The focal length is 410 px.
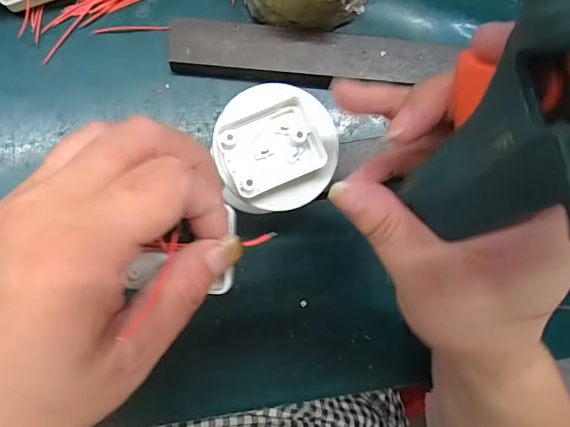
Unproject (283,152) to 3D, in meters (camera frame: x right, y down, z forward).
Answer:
(-0.001, -0.031, 0.212)

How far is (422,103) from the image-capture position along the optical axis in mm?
156

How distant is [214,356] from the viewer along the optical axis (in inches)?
10.64

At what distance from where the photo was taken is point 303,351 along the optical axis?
11.19 inches

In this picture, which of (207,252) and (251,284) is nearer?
(207,252)

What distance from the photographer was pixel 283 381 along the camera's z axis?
0.925 feet

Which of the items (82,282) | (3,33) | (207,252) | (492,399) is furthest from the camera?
(3,33)

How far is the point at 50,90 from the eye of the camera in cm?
25.6

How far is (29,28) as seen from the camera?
0.251 m

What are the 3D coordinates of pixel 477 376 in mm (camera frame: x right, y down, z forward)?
(87, 74, 196)

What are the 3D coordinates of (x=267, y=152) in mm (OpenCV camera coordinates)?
(-9, -31, 210)

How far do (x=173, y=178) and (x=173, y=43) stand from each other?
158 millimetres

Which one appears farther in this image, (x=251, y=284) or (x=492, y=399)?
(x=251, y=284)

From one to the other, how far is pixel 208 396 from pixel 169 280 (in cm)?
15.8

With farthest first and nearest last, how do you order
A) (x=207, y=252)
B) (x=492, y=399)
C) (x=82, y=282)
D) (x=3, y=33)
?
(x=3, y=33), (x=492, y=399), (x=207, y=252), (x=82, y=282)

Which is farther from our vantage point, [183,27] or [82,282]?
[183,27]

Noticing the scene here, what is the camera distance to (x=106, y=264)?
11.8 centimetres

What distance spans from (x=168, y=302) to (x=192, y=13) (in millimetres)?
214

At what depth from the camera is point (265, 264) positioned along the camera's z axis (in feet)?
0.915

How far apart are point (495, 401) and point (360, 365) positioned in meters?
0.100

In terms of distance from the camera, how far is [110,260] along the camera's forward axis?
0.119 metres

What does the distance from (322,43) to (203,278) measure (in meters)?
0.192

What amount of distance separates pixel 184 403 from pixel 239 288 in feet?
0.267
